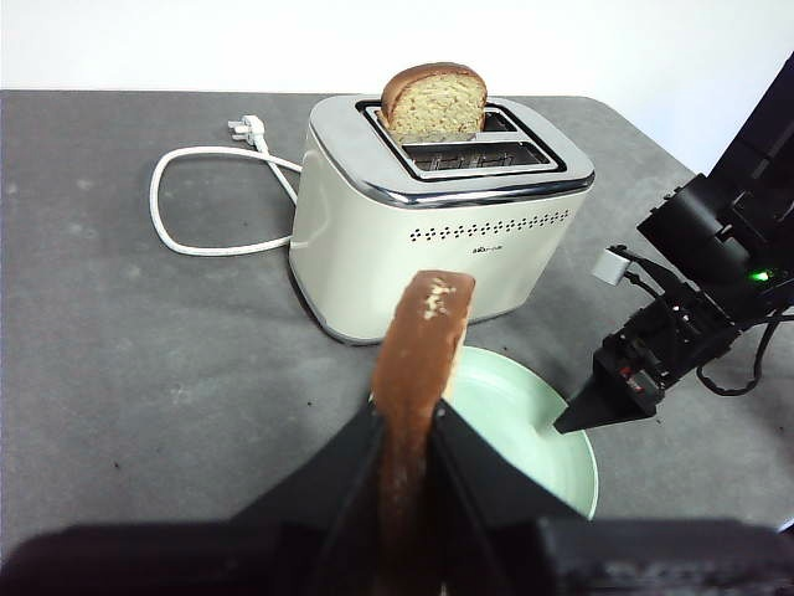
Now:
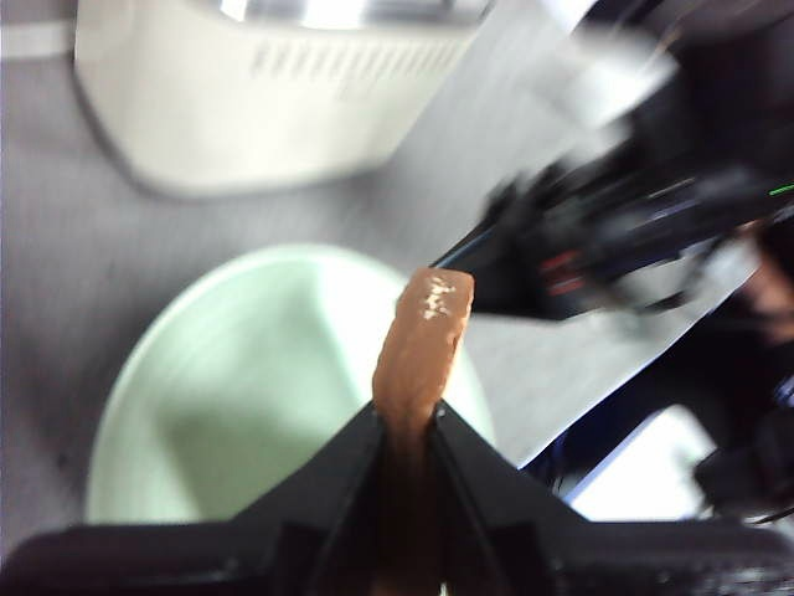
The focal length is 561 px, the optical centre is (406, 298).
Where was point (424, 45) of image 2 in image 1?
[543, 209]
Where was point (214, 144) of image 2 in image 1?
[384, 302]
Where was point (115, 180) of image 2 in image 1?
[314, 337]
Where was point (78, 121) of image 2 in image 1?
[289, 297]
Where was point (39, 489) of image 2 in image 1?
hidden
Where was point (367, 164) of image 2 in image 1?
[508, 309]
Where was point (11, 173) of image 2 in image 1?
[246, 337]
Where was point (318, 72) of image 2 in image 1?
[459, 240]
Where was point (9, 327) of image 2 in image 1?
[241, 447]
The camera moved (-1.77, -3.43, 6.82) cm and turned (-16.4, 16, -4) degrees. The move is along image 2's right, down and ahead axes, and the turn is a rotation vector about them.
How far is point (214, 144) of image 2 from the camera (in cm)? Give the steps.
In image 1: (384, 302)
Lens distortion: small
Without the rotation = (384, 302) rotated by (16.4, -16, 4) degrees = (221, 124)
Disparity in y = 124 - 144 = -20 px
Pixels from centre = 124 - 298 = -174 px
Depth = (focal length × move down - pixels from centre × move ahead) / disparity = (561 × (-3.43) - (-174) × 6.82) / (-20) = (-1924.23 - (-1186.68)) / (-20) = -737.55 / (-20) = 36.9 cm
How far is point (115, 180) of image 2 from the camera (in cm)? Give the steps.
In image 1: (314, 337)
Lens distortion: small
Without the rotation = (314, 337) rotated by (16.4, -16, 4) degrees = (138, 156)
Disparity in y = 156 - 180 = -24 px
Pixels from centre = 156 - 298 = -142 px
Depth = (focal length × move down - pixels from centre × move ahead) / disparity = (561 × (-3.43) - (-142) × 6.82) / (-24) = (-1924.23 - (-968.44)) / (-24) = -955.79 / (-24) = 39.8 cm
